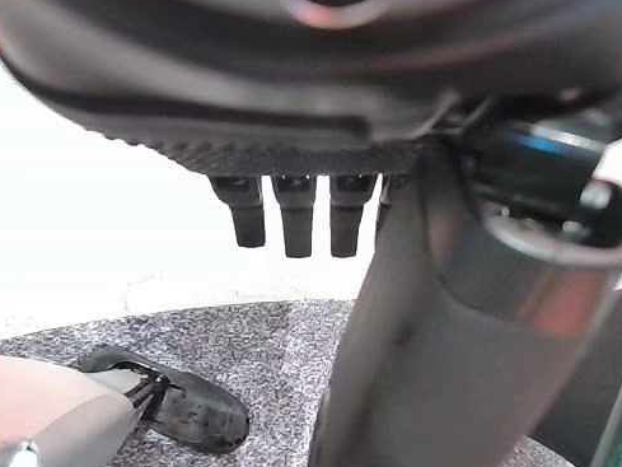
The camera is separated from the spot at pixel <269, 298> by 50.9 cm.
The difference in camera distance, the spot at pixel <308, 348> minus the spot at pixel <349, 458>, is 41.9 cm.
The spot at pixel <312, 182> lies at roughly 14.3 cm from the camera.
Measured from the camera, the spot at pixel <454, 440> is 6.5 cm away.
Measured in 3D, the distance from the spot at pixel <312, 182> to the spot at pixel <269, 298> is 38.6 cm.
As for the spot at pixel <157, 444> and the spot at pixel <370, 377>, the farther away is the spot at pixel <157, 444>.
